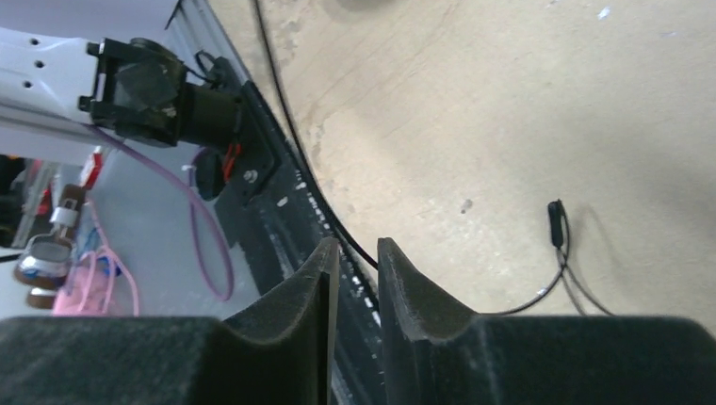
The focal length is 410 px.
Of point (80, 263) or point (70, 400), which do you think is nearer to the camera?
point (70, 400)

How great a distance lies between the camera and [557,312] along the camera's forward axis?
9.08 inches

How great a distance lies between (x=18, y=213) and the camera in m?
1.357

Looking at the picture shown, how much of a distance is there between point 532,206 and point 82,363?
9.84 inches

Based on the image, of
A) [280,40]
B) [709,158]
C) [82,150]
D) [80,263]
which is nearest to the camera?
[709,158]

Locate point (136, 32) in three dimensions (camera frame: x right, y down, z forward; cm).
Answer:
(-34.3, -26.3, 63.0)

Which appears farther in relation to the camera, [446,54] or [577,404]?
[446,54]

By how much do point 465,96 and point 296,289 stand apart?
9.11 inches

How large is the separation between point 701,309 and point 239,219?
385 millimetres

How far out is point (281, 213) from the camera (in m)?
0.401

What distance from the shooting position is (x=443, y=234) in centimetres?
28.5

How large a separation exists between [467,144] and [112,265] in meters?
0.583

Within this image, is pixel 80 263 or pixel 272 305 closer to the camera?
pixel 272 305

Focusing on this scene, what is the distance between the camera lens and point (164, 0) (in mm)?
617

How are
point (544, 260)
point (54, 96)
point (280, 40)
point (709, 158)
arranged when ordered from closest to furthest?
point (709, 158) < point (544, 260) < point (54, 96) < point (280, 40)

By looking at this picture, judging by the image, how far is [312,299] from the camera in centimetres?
9.2

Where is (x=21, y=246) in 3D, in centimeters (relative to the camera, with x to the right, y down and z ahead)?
(-112.9, 14.7, 136.5)

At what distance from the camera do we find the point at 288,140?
0.414 m

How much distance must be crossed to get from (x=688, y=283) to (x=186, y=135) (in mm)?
420

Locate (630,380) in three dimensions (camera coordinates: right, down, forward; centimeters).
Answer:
(2.0, 1.3, 3.0)

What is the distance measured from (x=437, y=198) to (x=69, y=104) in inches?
12.03

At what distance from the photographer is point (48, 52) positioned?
0.325 metres

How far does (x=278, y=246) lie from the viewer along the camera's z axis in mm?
395
